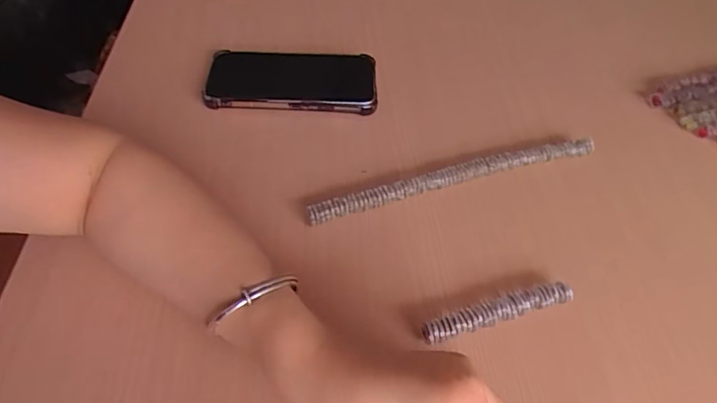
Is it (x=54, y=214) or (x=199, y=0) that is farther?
(x=199, y=0)

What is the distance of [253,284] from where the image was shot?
26.5 centimetres

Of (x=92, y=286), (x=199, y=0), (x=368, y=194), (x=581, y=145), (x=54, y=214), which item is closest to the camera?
(x=54, y=214)

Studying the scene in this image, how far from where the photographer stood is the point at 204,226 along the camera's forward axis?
28.9 centimetres

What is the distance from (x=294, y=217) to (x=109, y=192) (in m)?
0.133

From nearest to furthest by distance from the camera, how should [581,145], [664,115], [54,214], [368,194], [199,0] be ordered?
1. [54,214]
2. [368,194]
3. [581,145]
4. [664,115]
5. [199,0]

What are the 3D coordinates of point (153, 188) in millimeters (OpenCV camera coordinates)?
(-124, -8, 293)

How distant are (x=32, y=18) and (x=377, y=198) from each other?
2.814 feet

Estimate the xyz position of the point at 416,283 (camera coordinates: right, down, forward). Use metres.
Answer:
(0.043, 0.060, 0.355)

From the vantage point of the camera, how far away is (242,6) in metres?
1.278

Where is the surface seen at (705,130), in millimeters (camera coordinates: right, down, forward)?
(336, -69, 471)

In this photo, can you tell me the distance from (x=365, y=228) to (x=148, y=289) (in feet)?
0.525

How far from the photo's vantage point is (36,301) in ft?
1.052

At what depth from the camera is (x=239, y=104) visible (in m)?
0.443

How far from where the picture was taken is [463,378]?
0.729 ft

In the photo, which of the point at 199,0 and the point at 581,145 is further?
the point at 199,0

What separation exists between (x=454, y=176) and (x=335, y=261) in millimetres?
125

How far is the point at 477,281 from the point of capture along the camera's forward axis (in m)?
0.356

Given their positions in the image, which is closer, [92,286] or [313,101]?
[92,286]

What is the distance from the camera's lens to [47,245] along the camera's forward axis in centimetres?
32.6

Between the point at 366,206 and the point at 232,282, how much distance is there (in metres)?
0.142

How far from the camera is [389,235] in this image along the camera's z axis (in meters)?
0.381

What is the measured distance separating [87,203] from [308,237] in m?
0.149
